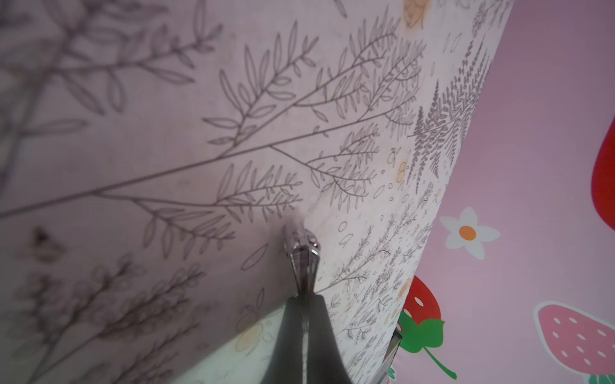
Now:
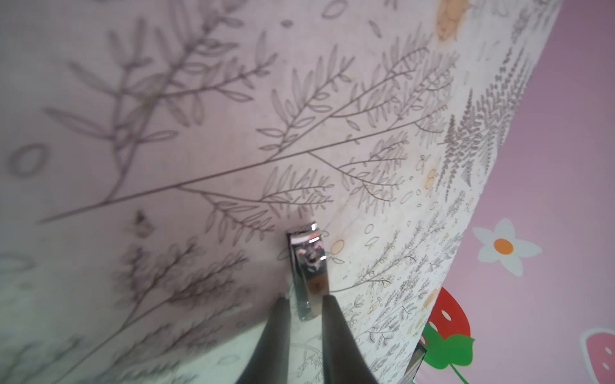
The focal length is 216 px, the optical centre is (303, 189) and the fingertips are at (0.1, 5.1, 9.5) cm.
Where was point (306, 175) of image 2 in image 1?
[269, 172]
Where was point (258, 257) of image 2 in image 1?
[216, 269]
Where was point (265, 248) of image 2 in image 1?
[224, 259]
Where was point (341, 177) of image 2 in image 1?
[310, 173]
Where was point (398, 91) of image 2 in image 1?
[367, 79]
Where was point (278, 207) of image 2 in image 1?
[237, 210]
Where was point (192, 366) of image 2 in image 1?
out of view
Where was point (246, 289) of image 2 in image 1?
[205, 307]
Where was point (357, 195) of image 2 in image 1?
[328, 191]
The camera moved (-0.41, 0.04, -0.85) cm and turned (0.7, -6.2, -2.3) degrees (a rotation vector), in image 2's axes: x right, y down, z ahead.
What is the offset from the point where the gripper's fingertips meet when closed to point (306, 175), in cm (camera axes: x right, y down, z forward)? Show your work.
In image 1: (269, 172)
Lens distortion: small
With the camera's turn undone = (269, 172) rotated by (-0.7, 6.2, 2.3) degrees = (293, 174)
Shift in x = 293 − 306 = -13 px
Pixels from centre = 293 − 303 = -10 px
Depth = (focal length × move right − pixels from centre × move ahead) / shift = (216 × (-0.41) − (-10) × (-0.85)) / (-13) = (-88.56 − 8.5) / (-13) = -97.06 / (-13) = 7.5 cm
Right of the camera = (x − centre x) × depth / focal length = (306 − 303) × 7.5 / 216 = 0.1 cm
Down from the camera = (y − centre y) × depth / focal length = (175 − 189) × 7.5 / 216 = -0.5 cm
Offset = (right, down, depth) − fingertips = (0.1, -0.5, 7.5) − (0.1, 5.1, 9.5) = (0.0, -5.6, -2.0) cm
Between the fingers? no
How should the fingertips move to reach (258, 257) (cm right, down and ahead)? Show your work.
In image 1: (216, 269)
Lens distortion: small
With the camera's turn undone = (216, 269) rotated by (-0.7, 6.2, 2.3) degrees = (239, 266)
Shift in x = 239 − 258 = -19 px
Pixels from centre = 239 − 303 = -64 px
Depth = (focal length × move right − pixels from centre × move ahead) / shift = (216 × (-0.41) − (-64) × (-0.85)) / (-19) = (-88.56 − 54.4) / (-19) = -142.96 / (-19) = 7.5 cm
Right of the camera ≈ -1.6 cm
Down from the camera ≈ 2.2 cm
Offset = (right, down, depth) − fingertips = (-1.6, 2.2, 7.5) − (0.1, 5.1, 9.5) = (-1.7, -2.9, -2.0) cm
Between the fingers? no
